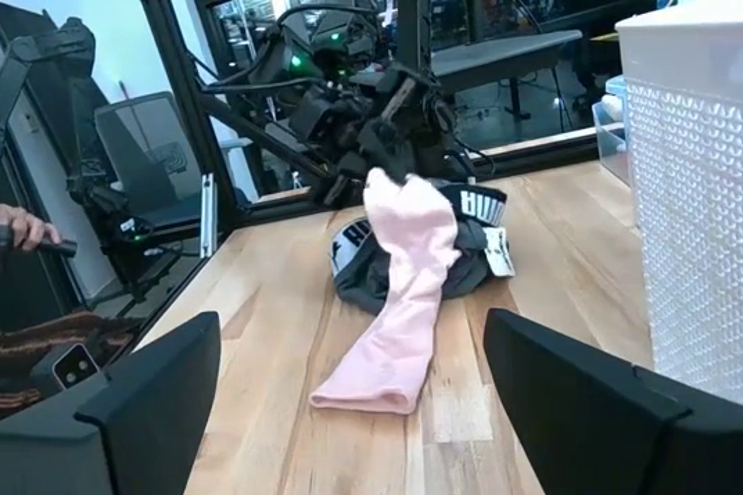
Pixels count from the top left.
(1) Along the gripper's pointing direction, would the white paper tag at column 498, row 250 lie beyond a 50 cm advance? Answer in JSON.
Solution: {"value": false}
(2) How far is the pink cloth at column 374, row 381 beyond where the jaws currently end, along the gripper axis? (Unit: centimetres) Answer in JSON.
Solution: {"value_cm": 19.2}
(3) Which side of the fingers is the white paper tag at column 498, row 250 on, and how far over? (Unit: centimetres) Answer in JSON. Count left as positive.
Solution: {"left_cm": -16.3}
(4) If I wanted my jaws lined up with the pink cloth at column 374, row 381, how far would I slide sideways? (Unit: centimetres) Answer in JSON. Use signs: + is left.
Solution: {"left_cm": -3.5}
